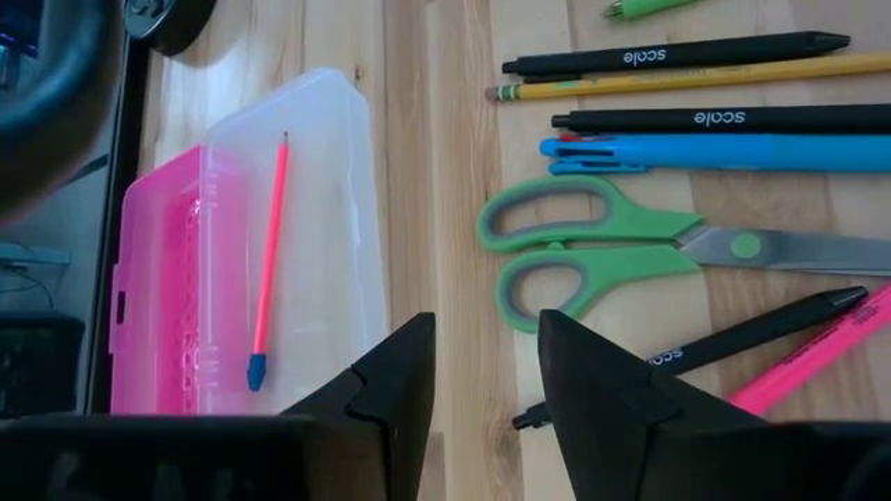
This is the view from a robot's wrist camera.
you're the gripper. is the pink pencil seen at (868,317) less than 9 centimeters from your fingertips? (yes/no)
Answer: No.
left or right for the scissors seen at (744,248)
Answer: Right.
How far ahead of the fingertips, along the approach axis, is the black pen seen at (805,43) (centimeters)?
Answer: 9.8 centimeters.
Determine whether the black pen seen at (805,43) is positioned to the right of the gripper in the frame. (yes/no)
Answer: Yes.
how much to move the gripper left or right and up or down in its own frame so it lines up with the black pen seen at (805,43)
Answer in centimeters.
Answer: 13.0 centimeters to the right; 7.4 centimeters up.
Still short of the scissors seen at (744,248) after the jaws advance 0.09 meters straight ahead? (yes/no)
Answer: No.
